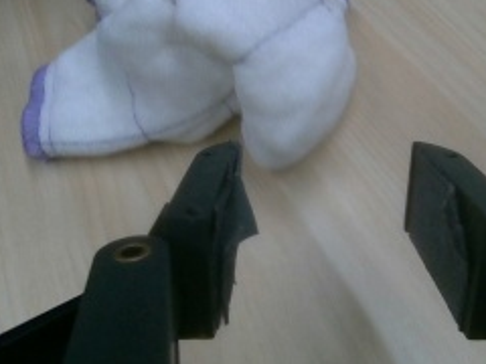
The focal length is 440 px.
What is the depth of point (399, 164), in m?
0.165
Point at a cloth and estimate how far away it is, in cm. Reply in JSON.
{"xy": [215, 45], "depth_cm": 13.5}
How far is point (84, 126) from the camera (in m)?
0.162
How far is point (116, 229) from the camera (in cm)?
15.1
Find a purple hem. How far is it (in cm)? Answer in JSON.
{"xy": [31, 120], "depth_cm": 16.3}
